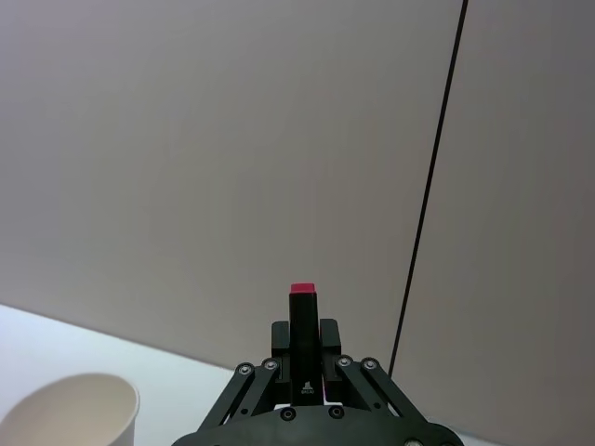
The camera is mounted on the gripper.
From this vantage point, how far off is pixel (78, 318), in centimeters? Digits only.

53.8

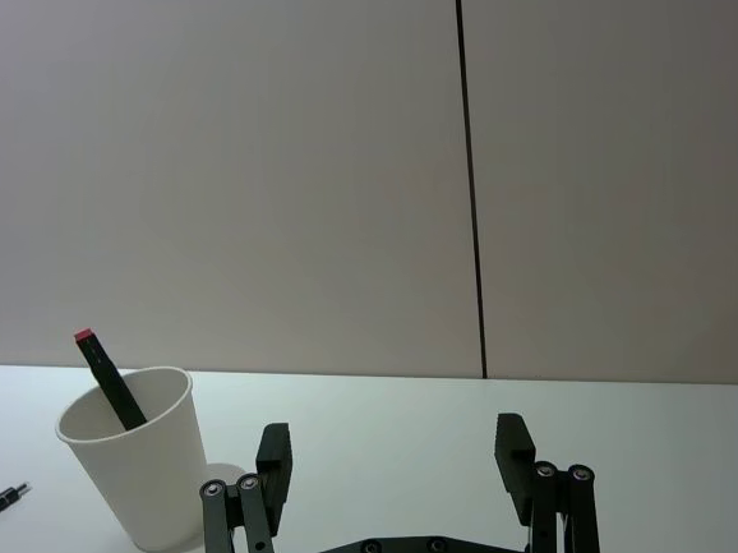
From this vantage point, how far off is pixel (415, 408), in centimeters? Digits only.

48.3

